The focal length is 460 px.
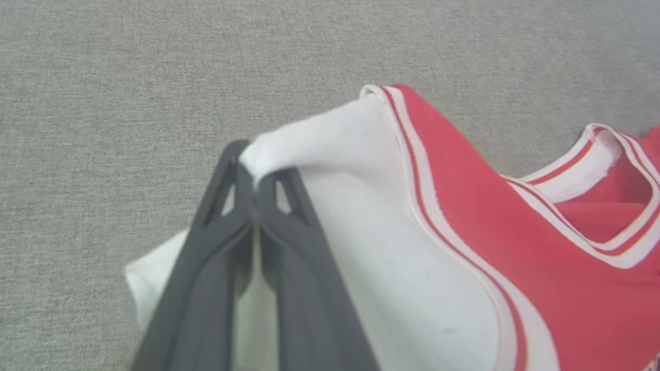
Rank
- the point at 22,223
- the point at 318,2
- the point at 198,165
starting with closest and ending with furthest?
the point at 22,223 < the point at 198,165 < the point at 318,2

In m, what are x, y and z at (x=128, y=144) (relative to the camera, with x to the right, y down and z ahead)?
(-0.101, -0.020, 0.222)

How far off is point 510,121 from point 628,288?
111 mm

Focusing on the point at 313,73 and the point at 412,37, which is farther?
the point at 412,37

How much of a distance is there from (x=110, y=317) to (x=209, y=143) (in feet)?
0.304

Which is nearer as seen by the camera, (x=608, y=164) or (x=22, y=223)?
(x=22, y=223)

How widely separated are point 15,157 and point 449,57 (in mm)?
269

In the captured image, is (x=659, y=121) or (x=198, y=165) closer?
(x=198, y=165)

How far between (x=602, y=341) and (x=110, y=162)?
0.234 metres

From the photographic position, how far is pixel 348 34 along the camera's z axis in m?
0.306

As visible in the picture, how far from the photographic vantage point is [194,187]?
0.723 ft

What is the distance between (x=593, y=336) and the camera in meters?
0.217

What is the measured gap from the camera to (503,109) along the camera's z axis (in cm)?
30.4

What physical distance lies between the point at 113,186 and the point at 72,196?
1.9 centimetres

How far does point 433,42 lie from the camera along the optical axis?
0.325m

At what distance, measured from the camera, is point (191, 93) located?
246 millimetres

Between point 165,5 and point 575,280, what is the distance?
273mm

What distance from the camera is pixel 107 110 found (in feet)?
0.746

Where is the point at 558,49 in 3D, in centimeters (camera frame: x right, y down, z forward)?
(17.2, -10.3, 35.8)

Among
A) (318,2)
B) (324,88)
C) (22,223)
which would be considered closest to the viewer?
(22,223)

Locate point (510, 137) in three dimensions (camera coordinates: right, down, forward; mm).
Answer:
(109, -30, 293)

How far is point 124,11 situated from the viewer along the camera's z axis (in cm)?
26.8

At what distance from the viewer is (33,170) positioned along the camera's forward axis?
7.98 inches
